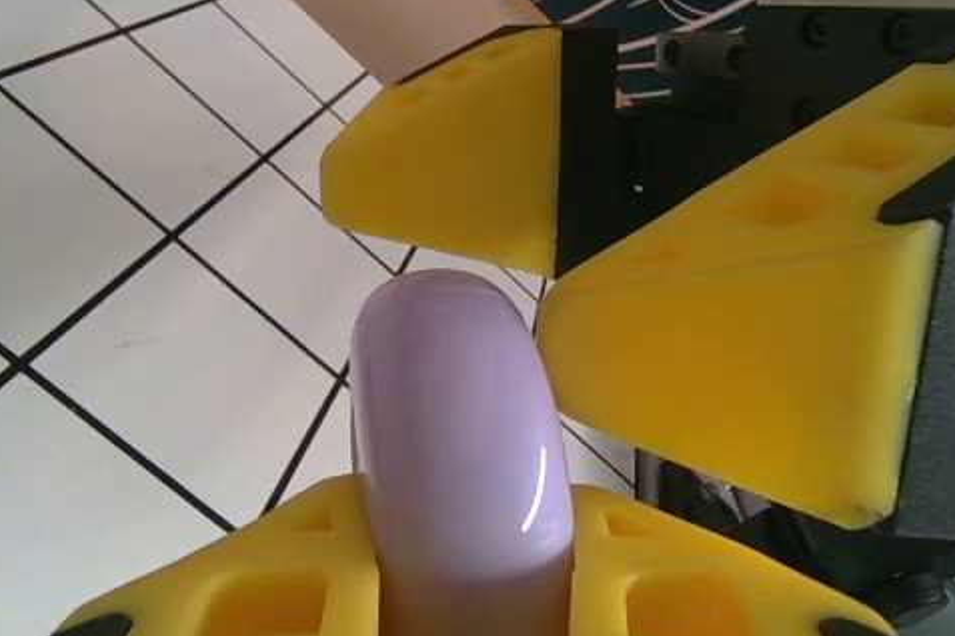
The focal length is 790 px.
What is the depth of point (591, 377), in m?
0.088
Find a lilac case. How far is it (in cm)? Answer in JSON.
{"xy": [461, 499], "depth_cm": 7.0}
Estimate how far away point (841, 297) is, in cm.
7.6
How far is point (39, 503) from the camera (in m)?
0.240
